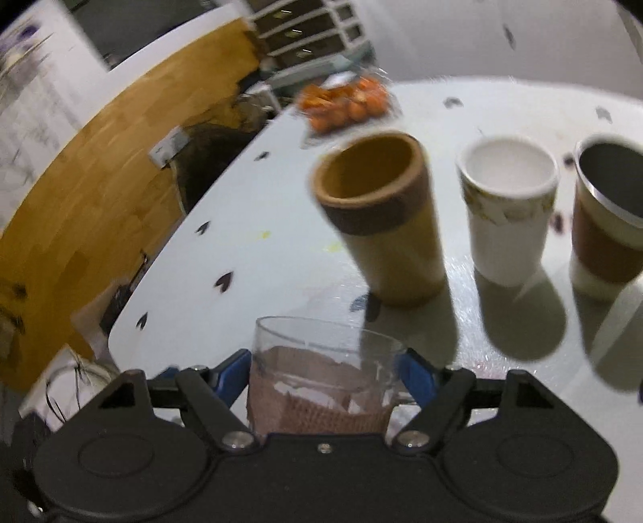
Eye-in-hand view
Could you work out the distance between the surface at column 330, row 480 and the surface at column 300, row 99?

556 millimetres

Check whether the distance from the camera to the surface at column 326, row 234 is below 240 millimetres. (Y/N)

N

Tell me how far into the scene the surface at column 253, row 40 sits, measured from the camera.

1076 millimetres

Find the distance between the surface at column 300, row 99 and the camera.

467 millimetres

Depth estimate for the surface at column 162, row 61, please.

809 millimetres

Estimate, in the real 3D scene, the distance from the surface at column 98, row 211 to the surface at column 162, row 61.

638 millimetres

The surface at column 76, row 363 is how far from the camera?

594 millimetres

